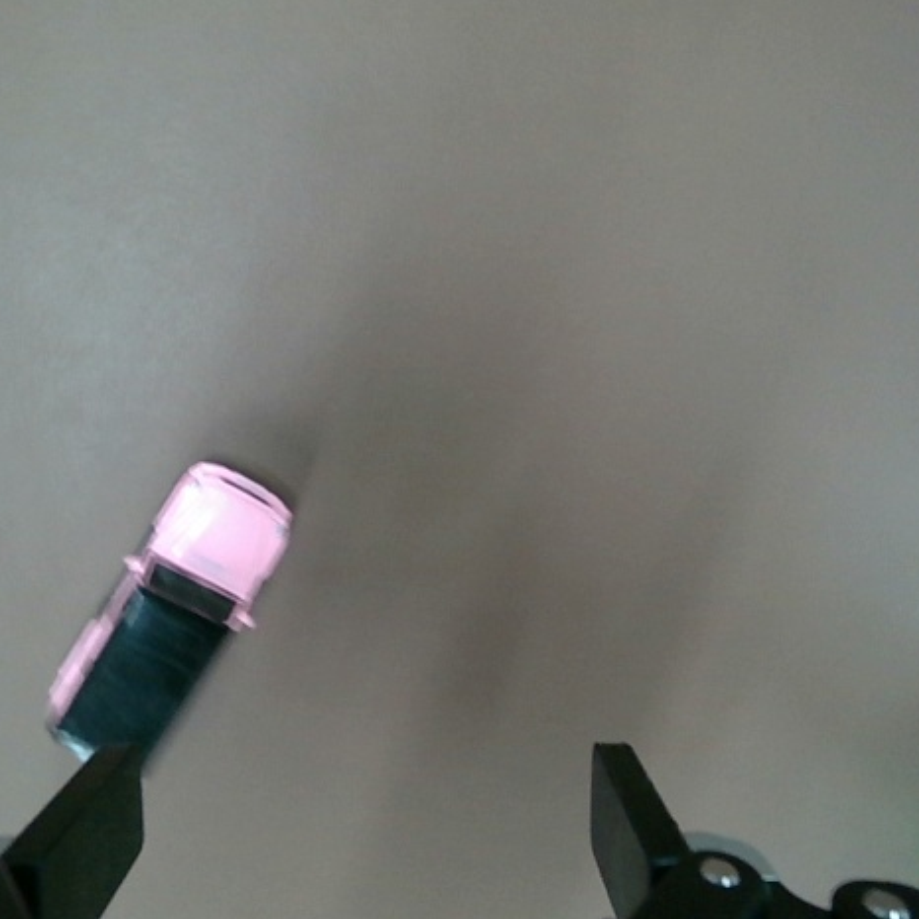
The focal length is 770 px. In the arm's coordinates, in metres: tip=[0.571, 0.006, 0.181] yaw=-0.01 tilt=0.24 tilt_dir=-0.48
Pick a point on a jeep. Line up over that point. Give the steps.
Jeep: pixel (172, 608)
Spot straight below the gripper: (307, 538)
Gap right in the picture ~ -0.055 m
Gap up in the picture ~ -0.015 m
Picture right, in the arm's axes = (cos(yaw), sin(yaw)) = (cos(-0.01), sin(-0.01)) = (1.000, -0.010)
Picture up, in the arm's axes = (-sin(yaw), cos(yaw)) = (0.010, 1.000)
Move = gap right * picture right + gap up * picture up = -0.055 * (1.000, -0.010) + (-0.015) * (0.010, 1.000) = (-0.055, -0.014) m
Goal = tip + move = (0.571, 0.006) + (-0.055, -0.014) = (0.516, -0.008) m
Length of the move = sqrt((-0.055)**2 + (-0.014)**2) = 0.057 m
Lined up already (within 0.02 m)? 0.057 >= 0.02, so no
